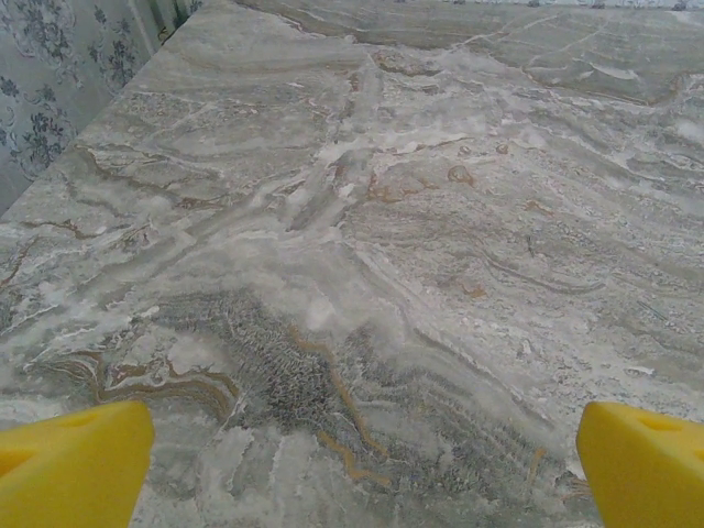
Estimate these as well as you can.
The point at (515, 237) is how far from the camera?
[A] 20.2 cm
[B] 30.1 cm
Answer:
A
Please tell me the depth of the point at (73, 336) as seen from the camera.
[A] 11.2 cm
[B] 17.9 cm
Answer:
B
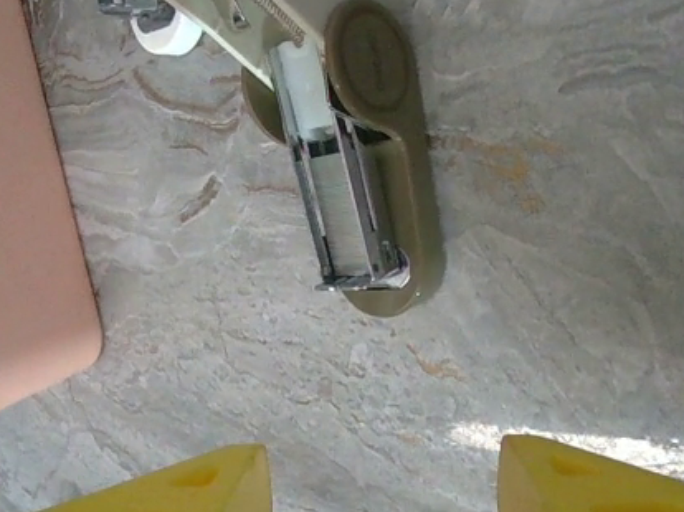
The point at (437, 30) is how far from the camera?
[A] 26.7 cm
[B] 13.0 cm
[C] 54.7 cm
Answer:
B
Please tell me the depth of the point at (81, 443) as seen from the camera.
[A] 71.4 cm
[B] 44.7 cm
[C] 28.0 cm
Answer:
C
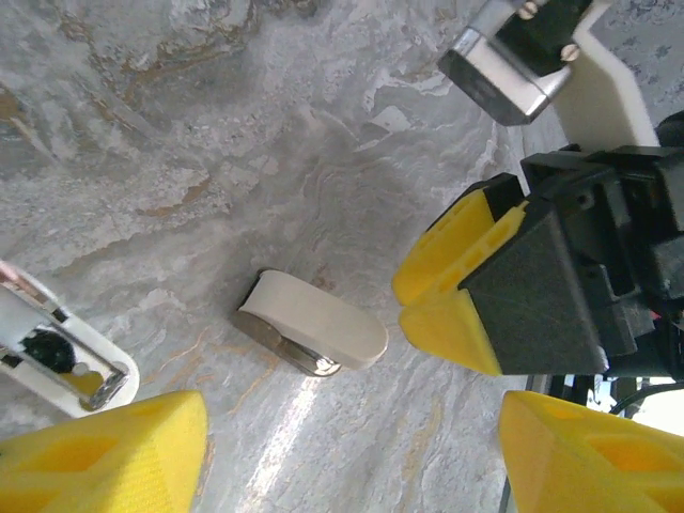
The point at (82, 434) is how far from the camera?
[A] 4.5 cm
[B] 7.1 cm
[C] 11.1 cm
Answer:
B
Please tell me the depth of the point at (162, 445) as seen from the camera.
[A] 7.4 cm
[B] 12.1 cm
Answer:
A
